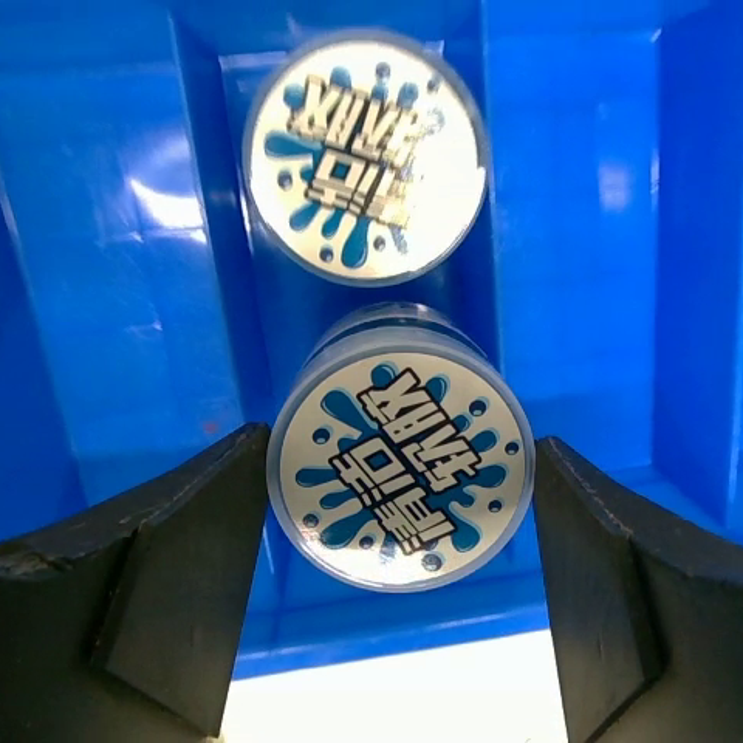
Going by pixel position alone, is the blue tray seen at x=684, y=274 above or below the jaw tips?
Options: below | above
above
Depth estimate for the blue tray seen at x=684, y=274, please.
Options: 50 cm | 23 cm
23 cm
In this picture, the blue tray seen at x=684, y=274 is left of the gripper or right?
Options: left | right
right
